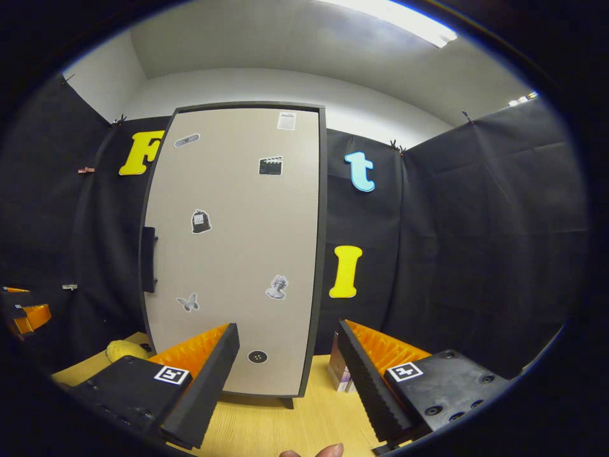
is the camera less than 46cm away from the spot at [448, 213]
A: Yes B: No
B
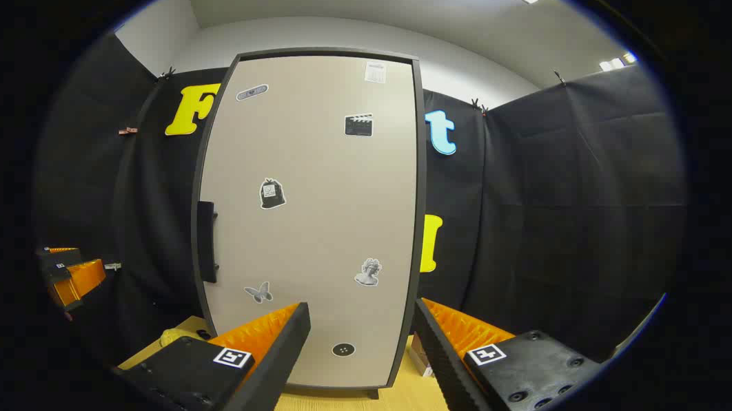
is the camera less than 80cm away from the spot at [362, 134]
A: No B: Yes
B
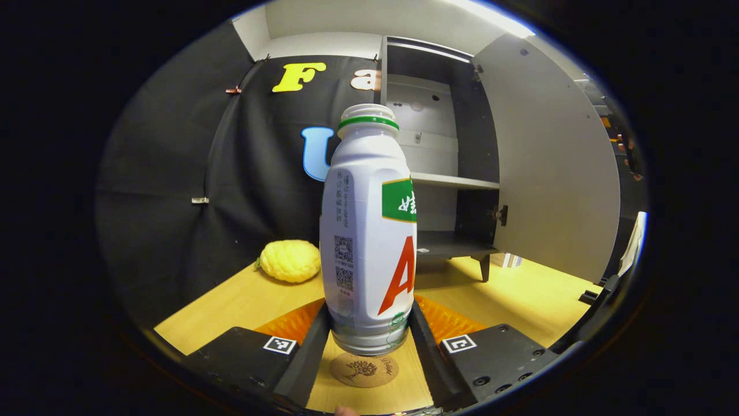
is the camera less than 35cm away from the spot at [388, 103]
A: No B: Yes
A
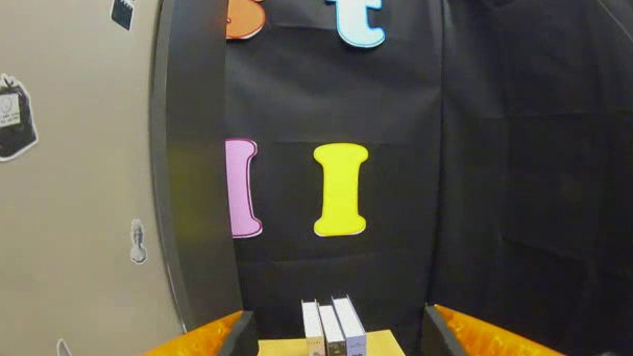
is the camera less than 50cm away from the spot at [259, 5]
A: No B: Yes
A
